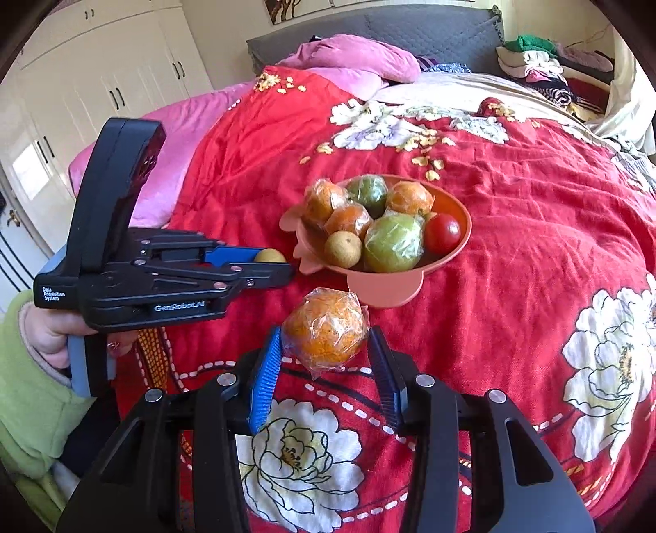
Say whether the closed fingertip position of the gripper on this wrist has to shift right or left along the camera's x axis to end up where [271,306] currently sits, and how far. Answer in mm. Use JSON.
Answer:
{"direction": "left", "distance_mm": 41}

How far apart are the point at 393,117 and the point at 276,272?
40.0cm

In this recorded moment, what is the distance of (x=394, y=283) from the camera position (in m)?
0.144

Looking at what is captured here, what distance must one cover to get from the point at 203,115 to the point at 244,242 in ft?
1.128

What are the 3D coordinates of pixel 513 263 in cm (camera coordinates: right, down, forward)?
(13.1, -0.5, 13.9)

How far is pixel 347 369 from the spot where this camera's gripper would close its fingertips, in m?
0.029

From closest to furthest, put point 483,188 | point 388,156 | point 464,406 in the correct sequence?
point 464,406 < point 483,188 < point 388,156

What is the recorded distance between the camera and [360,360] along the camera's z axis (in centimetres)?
14.4

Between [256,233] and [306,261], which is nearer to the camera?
[306,261]

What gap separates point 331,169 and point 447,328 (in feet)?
0.777

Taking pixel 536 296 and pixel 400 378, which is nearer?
pixel 400 378

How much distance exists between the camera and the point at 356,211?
186 mm

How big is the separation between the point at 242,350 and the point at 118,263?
10.4cm

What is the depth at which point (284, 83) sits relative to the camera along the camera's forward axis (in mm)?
408

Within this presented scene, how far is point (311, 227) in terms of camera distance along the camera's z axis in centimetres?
22.0

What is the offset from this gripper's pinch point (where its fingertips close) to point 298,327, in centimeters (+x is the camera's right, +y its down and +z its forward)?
(-1.3, -1.2, -2.3)

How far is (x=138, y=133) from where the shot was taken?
0.076 metres

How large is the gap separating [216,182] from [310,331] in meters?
0.361

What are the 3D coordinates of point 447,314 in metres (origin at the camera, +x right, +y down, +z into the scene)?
(0.075, 0.027, 0.140)

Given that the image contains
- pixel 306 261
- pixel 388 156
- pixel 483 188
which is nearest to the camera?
pixel 306 261

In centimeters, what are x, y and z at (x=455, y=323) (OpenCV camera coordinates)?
(7.8, 3.2, 13.3)

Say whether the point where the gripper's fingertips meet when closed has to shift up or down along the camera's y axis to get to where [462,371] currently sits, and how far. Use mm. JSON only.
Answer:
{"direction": "down", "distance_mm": 19}

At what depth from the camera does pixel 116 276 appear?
0.092m

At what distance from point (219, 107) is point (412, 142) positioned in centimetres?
37.9

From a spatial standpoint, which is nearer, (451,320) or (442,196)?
(451,320)

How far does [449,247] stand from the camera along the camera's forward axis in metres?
0.156

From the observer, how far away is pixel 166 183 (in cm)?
33.9
